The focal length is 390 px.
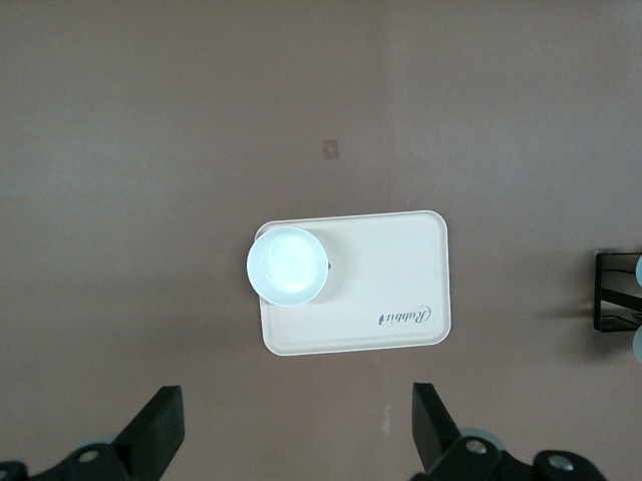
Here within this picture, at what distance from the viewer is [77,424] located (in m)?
0.64

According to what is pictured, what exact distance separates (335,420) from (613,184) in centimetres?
59.5

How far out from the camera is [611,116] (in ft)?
2.00

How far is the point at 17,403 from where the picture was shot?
638mm

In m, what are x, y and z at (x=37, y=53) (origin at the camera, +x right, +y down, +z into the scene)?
(-0.439, -0.293, 0.591)

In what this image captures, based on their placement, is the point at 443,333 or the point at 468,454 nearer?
the point at 468,454

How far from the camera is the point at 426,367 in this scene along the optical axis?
643 millimetres

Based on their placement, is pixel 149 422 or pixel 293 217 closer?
pixel 149 422

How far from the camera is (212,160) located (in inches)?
23.96

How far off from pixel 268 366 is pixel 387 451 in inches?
9.85

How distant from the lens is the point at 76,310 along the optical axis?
627 mm

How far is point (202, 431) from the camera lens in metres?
0.65

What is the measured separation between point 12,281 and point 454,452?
2.448 ft

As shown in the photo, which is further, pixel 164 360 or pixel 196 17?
pixel 164 360

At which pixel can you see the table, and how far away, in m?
[295, 445], 0.652 m

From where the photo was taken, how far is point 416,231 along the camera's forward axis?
2.036ft

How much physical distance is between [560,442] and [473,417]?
0.16 meters

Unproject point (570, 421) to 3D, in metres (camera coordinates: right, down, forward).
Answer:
(0.418, 0.300, 0.654)
